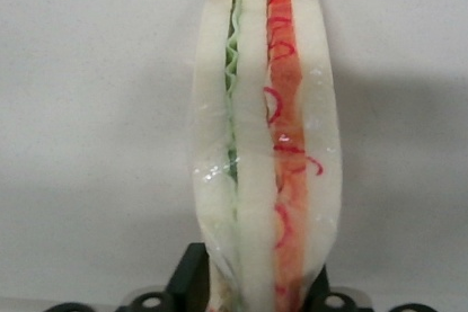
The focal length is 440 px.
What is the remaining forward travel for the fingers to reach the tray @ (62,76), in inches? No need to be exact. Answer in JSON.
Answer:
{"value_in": 2}
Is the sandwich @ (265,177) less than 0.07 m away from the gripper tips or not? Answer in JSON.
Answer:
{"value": true}
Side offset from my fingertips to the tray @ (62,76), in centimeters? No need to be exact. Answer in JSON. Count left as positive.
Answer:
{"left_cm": 9}
